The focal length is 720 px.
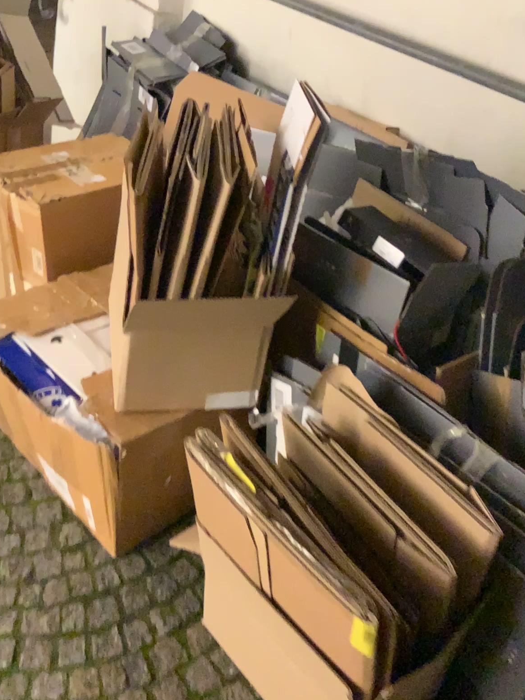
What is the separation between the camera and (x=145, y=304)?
1.22 m

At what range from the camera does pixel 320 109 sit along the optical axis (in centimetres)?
121

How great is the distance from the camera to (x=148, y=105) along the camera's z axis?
1681mm

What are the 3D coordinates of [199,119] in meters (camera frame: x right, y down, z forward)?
(-0.12, -0.43, 1.32)

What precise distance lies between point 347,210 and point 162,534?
32.5 inches

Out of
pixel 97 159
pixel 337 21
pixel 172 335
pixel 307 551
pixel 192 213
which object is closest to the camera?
pixel 307 551

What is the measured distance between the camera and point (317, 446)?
118cm

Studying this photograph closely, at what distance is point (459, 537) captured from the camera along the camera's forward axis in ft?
3.68

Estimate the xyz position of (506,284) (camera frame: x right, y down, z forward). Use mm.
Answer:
(442, -119, 1299)

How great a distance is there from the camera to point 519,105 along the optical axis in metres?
1.62

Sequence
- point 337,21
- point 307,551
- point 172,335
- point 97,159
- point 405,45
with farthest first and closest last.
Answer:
point 337,21, point 405,45, point 97,159, point 172,335, point 307,551

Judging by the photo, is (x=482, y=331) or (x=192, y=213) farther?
(x=482, y=331)

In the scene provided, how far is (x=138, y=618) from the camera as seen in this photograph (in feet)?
4.72

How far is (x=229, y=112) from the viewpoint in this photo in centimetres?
146

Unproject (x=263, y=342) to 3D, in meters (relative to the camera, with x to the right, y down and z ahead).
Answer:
(0.00, -0.02, 1.46)

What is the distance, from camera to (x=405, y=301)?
4.44ft

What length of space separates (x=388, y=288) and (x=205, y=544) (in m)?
0.58

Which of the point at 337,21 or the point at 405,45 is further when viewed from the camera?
the point at 337,21

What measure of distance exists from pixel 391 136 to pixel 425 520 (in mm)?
1112

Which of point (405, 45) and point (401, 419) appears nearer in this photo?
point (401, 419)

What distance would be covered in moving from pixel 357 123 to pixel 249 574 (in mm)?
1371

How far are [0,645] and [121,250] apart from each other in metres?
0.78

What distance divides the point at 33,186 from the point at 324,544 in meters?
1.22
